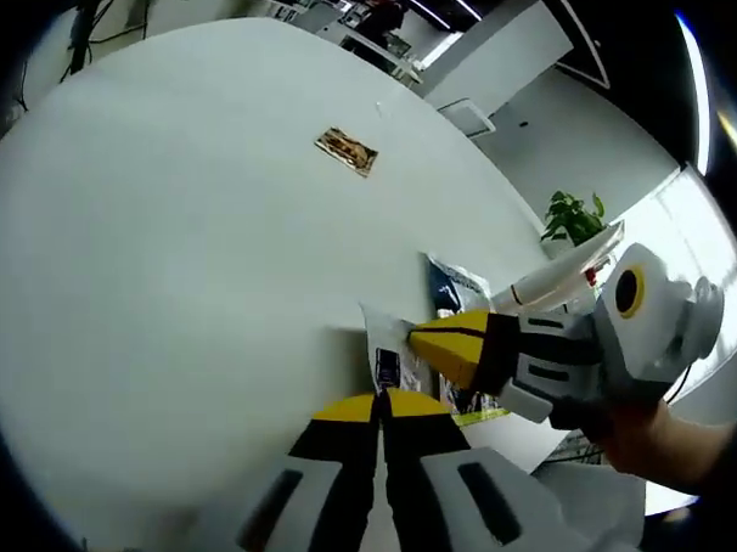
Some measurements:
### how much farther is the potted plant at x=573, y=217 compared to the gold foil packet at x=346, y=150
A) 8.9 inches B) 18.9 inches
B)

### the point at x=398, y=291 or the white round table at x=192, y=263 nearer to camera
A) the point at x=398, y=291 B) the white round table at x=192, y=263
B)

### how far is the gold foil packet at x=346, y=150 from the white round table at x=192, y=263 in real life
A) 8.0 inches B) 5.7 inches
A)

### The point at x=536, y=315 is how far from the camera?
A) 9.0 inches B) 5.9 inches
B)

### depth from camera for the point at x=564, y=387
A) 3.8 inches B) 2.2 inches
A)

